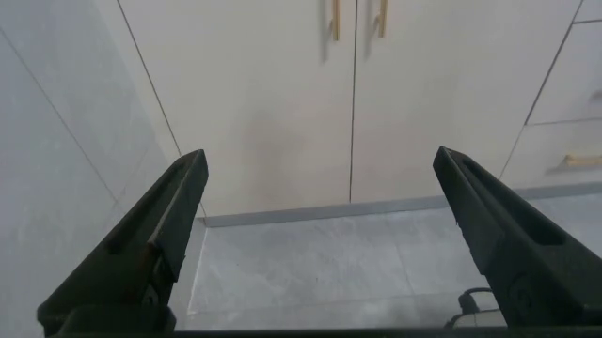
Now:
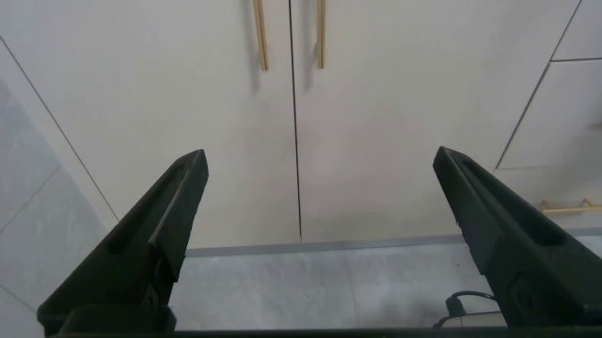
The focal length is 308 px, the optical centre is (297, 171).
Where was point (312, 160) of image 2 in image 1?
[366, 121]
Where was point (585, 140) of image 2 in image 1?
out of view
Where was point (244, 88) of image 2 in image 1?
[315, 57]
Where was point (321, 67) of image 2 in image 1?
[381, 36]
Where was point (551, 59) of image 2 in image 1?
[573, 21]
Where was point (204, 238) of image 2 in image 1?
[266, 201]
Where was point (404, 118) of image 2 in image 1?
[446, 80]
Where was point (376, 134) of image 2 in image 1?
[422, 96]
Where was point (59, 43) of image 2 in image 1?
[176, 24]
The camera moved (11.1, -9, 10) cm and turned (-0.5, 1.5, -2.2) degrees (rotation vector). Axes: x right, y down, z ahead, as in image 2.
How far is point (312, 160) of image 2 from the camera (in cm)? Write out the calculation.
Same point in image 1: (366, 121)
Lens distortion: small
Without the rotation = (366, 121) rotated by (0.5, -1.5, 2.2) degrees = (360, 121)
Disparity in x = 360 - 312 = 48 px
Pixels from centre = 360 - 297 = 63 px
Depth = (focal length * move right - pixels from centre * move ahead) / disparity = (308 * 11.1 - 63 * 10) / 48 = (3418.8 - 630) / 48 = 2788.8 / 48 = 58.1 cm
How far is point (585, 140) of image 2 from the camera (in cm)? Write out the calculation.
Same point in image 1: out of view, so can't triangulate
Estimated depth ~ 58.7 cm
